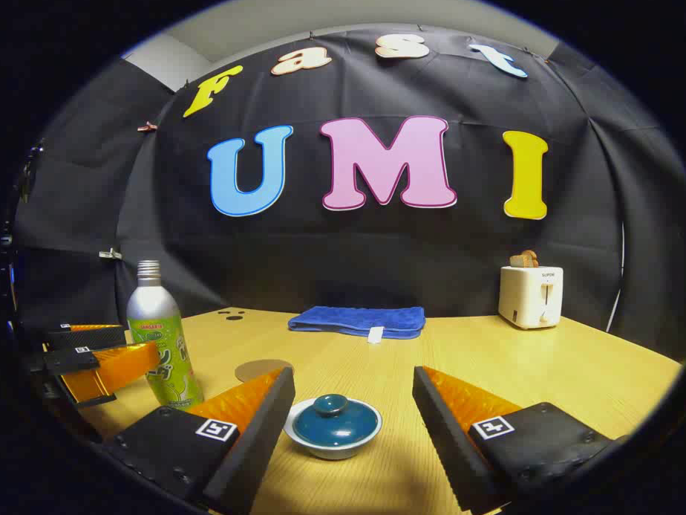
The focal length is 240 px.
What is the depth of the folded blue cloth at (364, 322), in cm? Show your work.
Physical size ≈ 37.5 cm
Edges: (288, 322), (425, 323)
Size in pixels = √((425 - 288)² + (323 - 322)²) = 137 px
Distance = focal length · physical size / size in pixels = 240 · 37.5 / 137 = 65.7 cm
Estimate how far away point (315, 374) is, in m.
0.356
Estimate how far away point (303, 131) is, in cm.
65.0
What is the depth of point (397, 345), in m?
0.497
